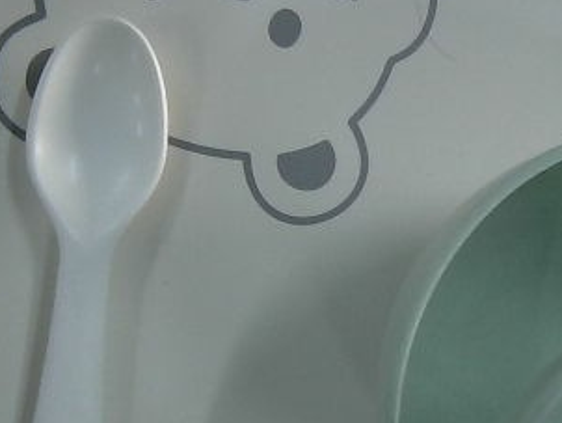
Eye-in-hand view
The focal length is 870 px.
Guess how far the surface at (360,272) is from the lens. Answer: Approx. 24.3 centimeters
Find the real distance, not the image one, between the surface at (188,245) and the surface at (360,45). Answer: Approx. 7.2 centimeters
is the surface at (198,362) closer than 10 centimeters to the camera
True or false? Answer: False
